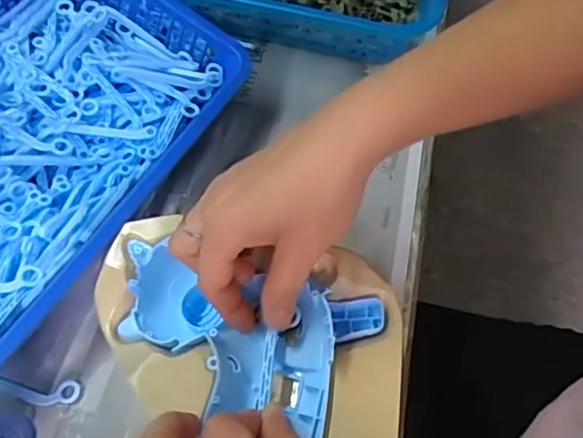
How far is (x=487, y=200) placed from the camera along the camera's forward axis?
3.865 feet

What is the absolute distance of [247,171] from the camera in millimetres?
281

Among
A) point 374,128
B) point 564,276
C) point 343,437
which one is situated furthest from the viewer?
point 564,276

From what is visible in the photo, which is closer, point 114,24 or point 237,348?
point 237,348

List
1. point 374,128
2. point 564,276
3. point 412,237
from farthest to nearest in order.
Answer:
point 564,276 > point 412,237 > point 374,128

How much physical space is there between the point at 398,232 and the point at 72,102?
25.6 cm

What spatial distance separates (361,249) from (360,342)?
0.09 m

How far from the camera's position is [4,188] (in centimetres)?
36.7

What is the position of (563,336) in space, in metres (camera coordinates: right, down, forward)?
(0.248, 0.106, 0.494)

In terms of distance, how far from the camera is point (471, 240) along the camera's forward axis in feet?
3.80

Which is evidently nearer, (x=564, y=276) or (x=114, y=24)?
(x=114, y=24)

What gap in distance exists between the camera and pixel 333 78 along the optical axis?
476mm

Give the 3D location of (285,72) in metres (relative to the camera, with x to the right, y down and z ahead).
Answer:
(-0.005, -0.129, 0.476)

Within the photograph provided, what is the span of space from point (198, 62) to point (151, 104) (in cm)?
5.0

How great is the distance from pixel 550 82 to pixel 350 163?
4.74 inches

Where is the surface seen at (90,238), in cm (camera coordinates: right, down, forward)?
(-12.5, 1.2, 34.6)

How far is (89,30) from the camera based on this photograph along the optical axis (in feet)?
1.40

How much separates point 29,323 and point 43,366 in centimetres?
4.4

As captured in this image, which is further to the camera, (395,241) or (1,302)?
(395,241)

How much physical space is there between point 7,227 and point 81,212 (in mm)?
43

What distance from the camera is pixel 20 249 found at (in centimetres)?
34.2

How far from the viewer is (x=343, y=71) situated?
0.48m

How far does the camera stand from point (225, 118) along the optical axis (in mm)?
453
